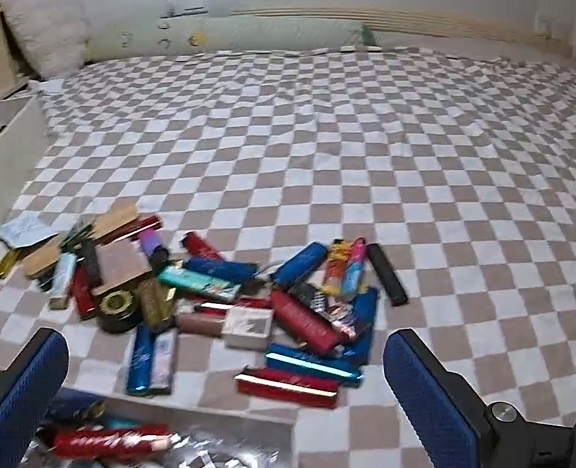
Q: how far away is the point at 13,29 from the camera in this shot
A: around 74.6 centimetres
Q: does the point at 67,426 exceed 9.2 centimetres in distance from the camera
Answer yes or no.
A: yes
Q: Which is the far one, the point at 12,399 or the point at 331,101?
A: the point at 331,101
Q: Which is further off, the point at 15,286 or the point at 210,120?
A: the point at 210,120
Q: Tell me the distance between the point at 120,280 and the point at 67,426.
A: around 18.2 centimetres
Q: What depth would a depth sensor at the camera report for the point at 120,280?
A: around 36.0 centimetres
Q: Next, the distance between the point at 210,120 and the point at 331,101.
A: around 24.5 centimetres
